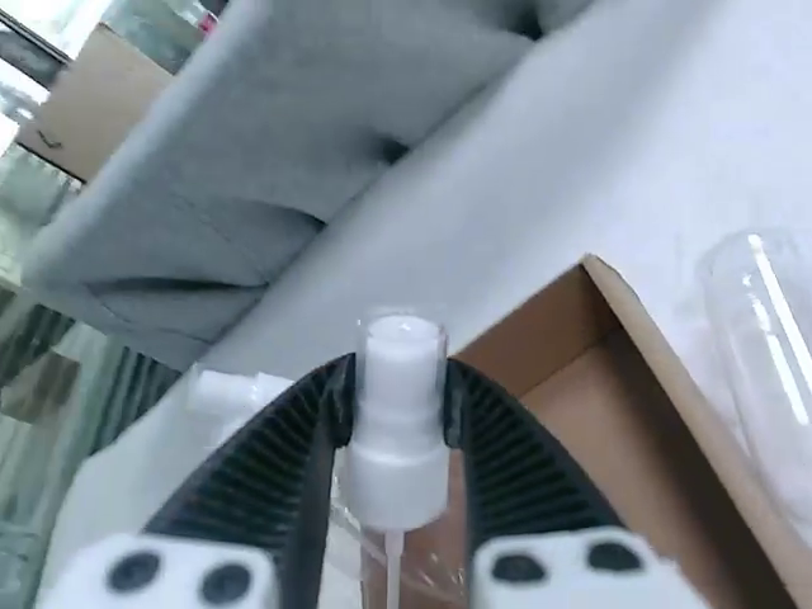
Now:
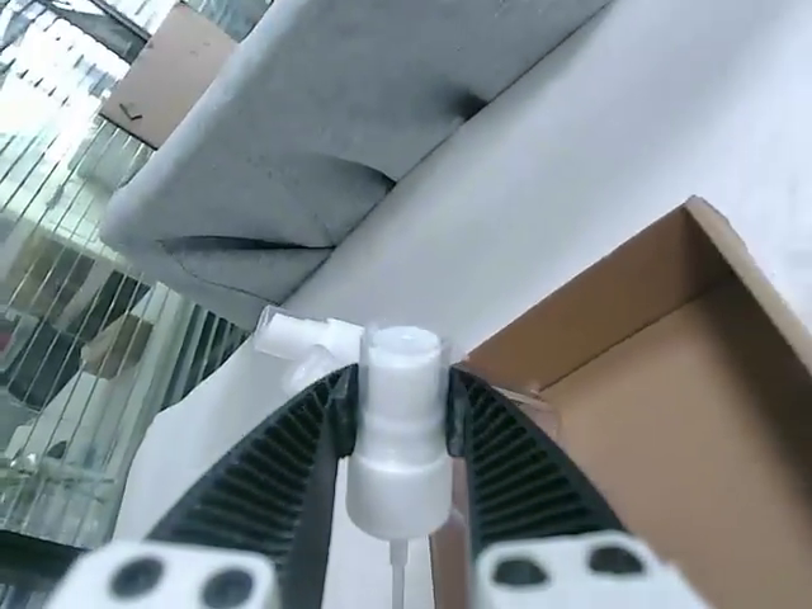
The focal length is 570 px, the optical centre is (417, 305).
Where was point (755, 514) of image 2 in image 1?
[648, 537]
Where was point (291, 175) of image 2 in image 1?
[219, 220]
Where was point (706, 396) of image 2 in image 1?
[605, 430]
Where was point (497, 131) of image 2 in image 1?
[420, 175]
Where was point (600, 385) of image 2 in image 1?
hidden
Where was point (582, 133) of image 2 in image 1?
[496, 182]
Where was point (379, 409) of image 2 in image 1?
moved
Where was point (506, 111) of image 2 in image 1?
[428, 156]
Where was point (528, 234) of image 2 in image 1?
[450, 276]
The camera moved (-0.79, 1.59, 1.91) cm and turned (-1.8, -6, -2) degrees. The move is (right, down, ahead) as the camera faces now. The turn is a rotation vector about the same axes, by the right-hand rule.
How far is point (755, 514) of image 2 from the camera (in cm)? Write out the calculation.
Same point in image 1: (648, 537)
Lens distortion: small
Corrected for the turn = (648, 537) rotated by (1.8, 6, 2) degrees = (709, 536)
Disparity in x = 709 - 755 = -46 px
Pixels from centre = 709 - 417 = 292 px
Depth = (focal length * move right - pixels from centre * move ahead) / disparity = (570 * (-0.79) - 292 * 1.91) / (-46) = (-450.3 - 557.72) / (-46) = -1008.02 / (-46) = 21.9 cm
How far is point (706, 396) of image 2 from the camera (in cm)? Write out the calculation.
Same point in image 1: (605, 430)
Lens distortion: small
Corrected for the turn = (605, 430) rotated by (1.8, 6, 2) degrees = (668, 424)
Disparity in x = 668 - 706 = -38 px
Pixels from centre = 668 - 417 = 251 px
Depth = (focal length * move right - pixels from centre * move ahead) / disparity = (570 * (-0.79) - 251 * 1.91) / (-38) = (-450.3 - 479.41) / (-38) = -929.71 / (-38) = 24.5 cm
